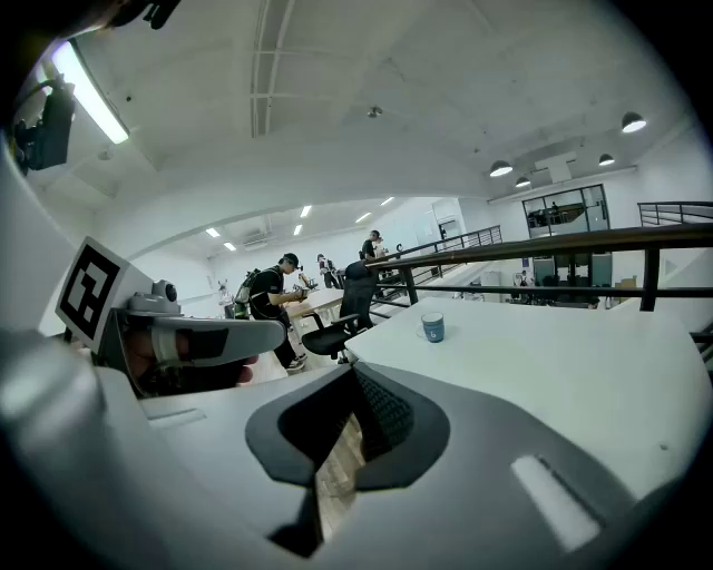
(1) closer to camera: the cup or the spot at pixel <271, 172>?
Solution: the cup
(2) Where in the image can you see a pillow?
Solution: I can't find the pillow in this picture.
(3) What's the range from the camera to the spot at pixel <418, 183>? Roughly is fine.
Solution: 3.3 m
